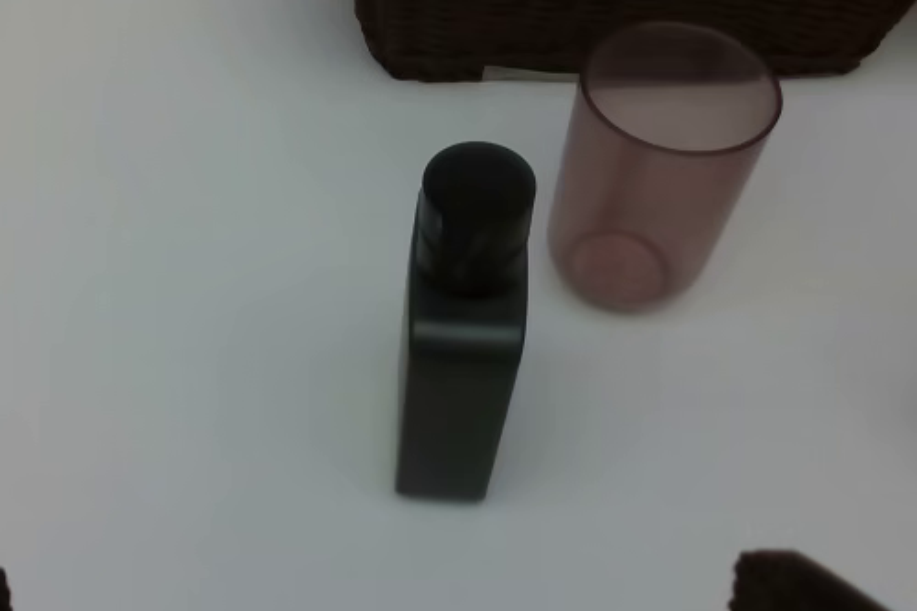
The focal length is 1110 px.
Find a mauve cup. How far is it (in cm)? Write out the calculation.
Location: (679, 109)
Edges: (579, 294), (713, 29)
Size in pixels = √((713 − 579)² + (294 − 29)²) = 297 px
Actual size ≈ 10.7 cm
Depth = focal length × actual size ÷ size in pixels = 1110 × 10.7 ÷ 297 = 40.0 cm
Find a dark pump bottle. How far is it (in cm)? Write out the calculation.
Location: (466, 265)
Edges: (406, 317), (525, 325)
Size in pixels = √((525 − 406)² + (325 − 317)²) = 119 px
Actual size ≈ 3.4 cm
Depth = focal length × actual size ÷ size in pixels = 1110 × 3.4 ÷ 119 = 31.7 cm
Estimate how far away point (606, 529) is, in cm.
38.0
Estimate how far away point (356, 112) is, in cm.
49.8
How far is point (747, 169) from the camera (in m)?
0.37
